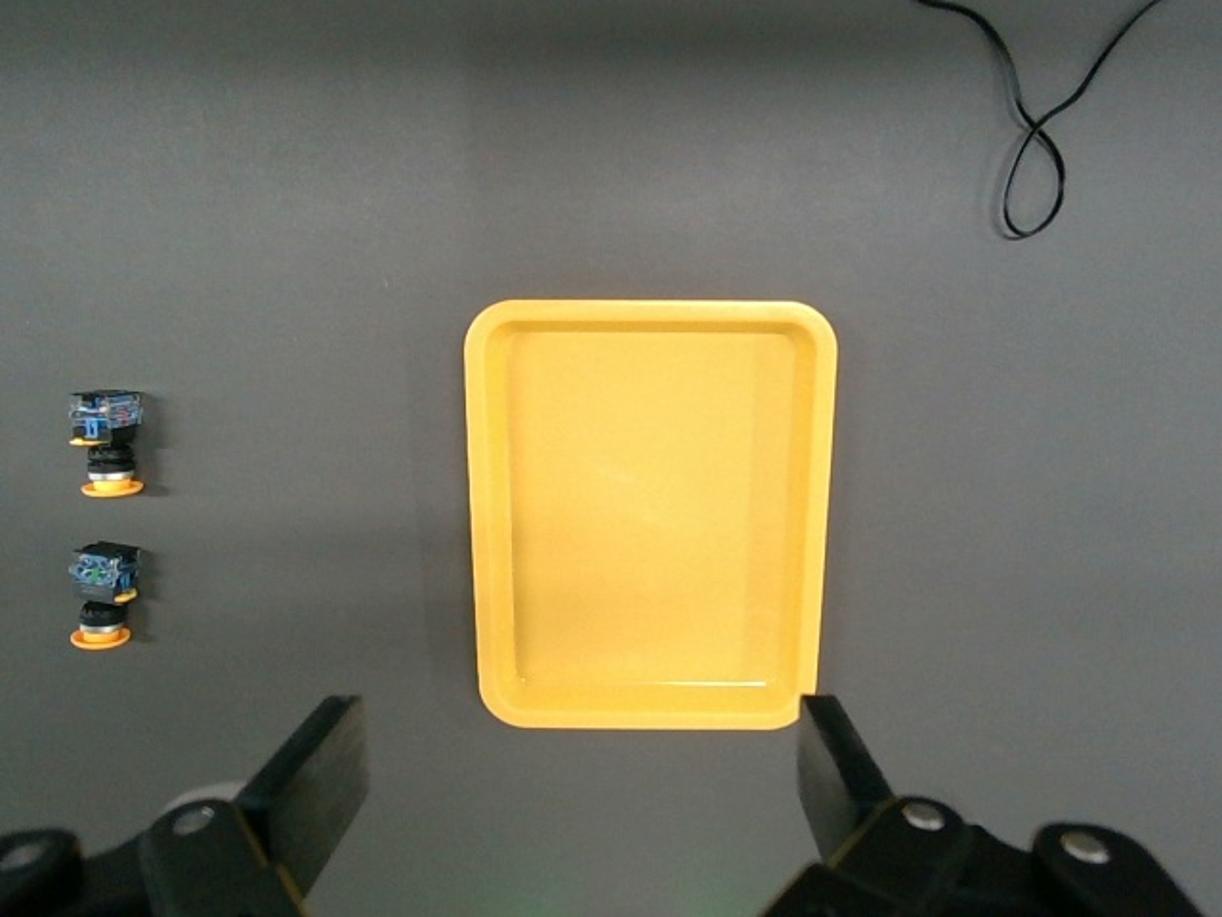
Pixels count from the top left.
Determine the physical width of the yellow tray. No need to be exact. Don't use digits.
Twenty-six centimetres.
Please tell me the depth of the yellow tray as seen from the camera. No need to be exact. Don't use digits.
Fifty-six centimetres.
